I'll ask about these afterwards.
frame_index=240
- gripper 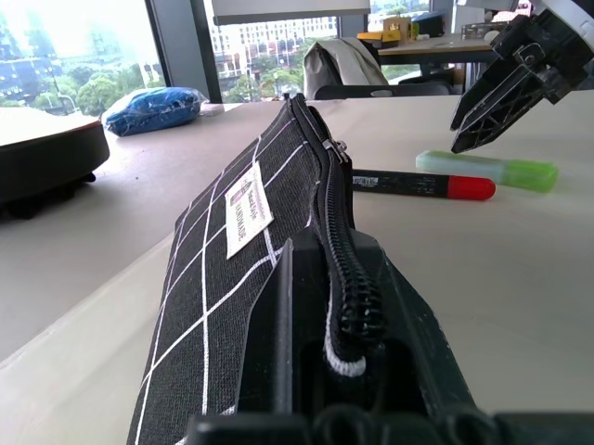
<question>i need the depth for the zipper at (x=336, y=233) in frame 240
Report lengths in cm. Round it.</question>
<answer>8 cm</answer>
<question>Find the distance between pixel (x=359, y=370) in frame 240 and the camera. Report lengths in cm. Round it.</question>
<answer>6 cm</answer>
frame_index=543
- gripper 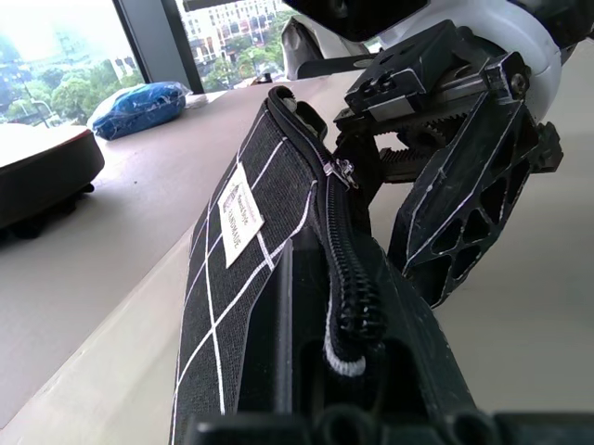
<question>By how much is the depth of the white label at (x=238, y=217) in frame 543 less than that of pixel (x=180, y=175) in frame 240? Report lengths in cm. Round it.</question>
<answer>25 cm</answer>
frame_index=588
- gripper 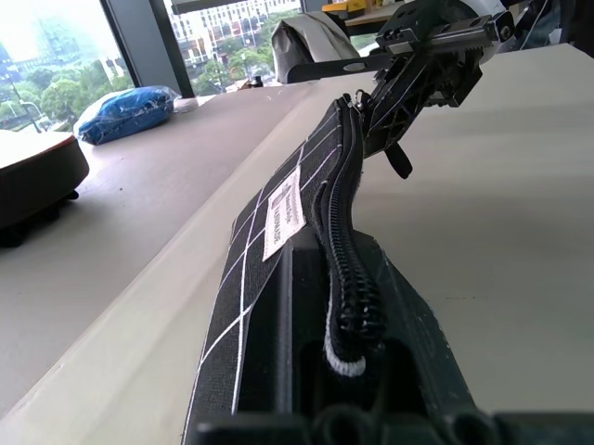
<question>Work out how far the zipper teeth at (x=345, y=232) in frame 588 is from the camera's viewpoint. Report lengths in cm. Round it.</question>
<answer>8 cm</answer>
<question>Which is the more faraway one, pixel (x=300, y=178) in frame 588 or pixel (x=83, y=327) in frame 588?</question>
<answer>pixel (x=83, y=327) in frame 588</answer>
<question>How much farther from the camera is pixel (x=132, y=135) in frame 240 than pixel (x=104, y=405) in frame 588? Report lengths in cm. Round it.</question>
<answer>45 cm</answer>
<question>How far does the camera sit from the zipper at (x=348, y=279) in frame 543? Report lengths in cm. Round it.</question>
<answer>7 cm</answer>
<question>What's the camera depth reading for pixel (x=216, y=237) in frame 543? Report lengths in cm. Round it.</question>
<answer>17 cm</answer>
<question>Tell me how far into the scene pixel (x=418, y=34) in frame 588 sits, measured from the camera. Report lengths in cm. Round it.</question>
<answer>20 cm</answer>
